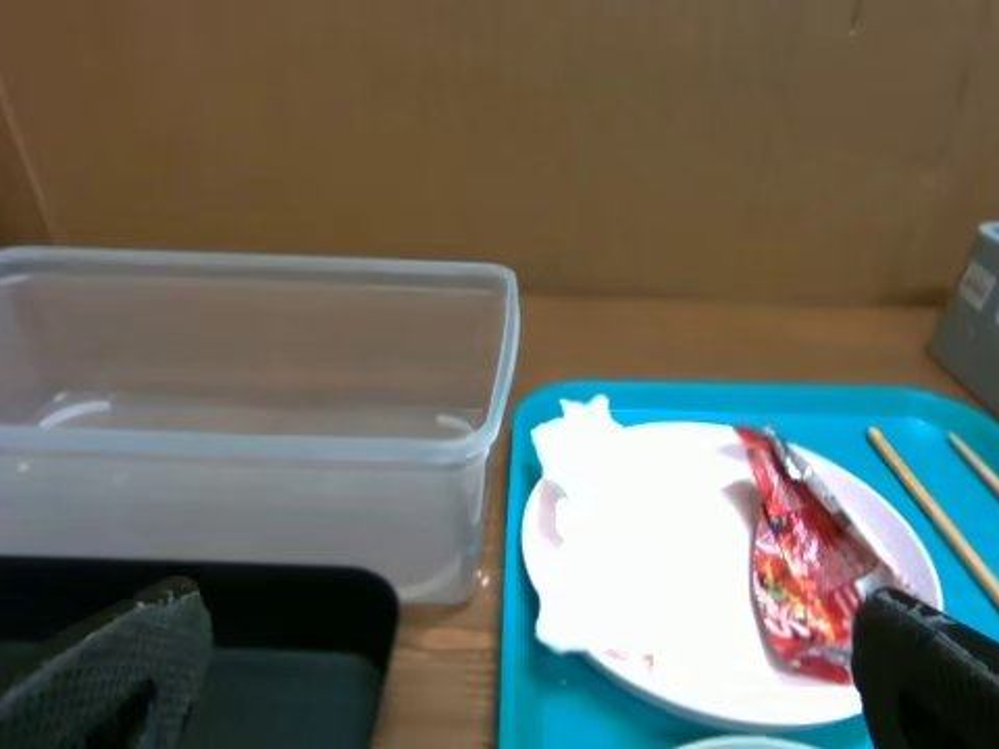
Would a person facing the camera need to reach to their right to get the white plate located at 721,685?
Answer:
no
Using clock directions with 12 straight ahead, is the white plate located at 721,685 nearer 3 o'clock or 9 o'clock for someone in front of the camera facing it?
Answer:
9 o'clock
